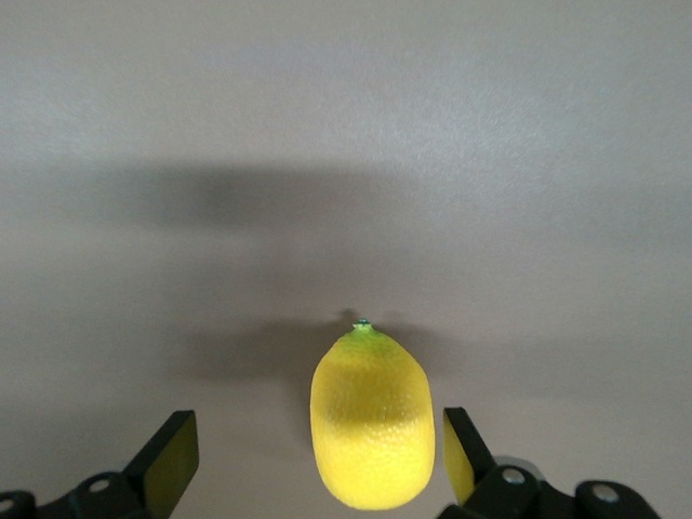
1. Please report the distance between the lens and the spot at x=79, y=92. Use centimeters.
Seen from the camera, the spot at x=79, y=92 lies at a depth of 20.2 cm.
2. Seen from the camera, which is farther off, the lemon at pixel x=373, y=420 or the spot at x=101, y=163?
Comparing the spot at x=101, y=163 and the lemon at pixel x=373, y=420, the more distant object is the spot at x=101, y=163.
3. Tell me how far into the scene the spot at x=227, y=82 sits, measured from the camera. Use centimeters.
The distance from the camera to the spot at x=227, y=82 is 19.9 cm.
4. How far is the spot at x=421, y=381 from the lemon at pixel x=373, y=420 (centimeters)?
The direct distance between the spot at x=421, y=381 and the lemon at pixel x=373, y=420 works out to 3.2 cm.
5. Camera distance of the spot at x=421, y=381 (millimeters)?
The camera sees the spot at x=421, y=381 at a depth of 194 mm.
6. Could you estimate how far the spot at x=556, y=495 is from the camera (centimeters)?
The estimated depth of the spot at x=556, y=495 from the camera is 10.3 cm.
